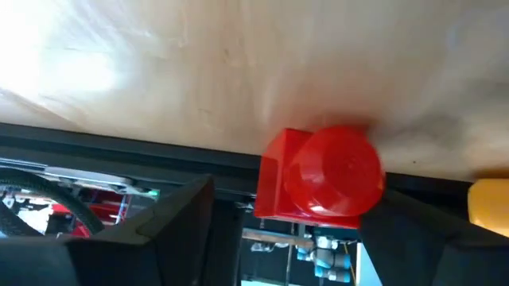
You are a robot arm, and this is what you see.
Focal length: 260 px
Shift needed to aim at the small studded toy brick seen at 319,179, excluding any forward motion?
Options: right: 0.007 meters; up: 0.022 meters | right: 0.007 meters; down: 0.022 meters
right: 0.007 meters; up: 0.022 meters

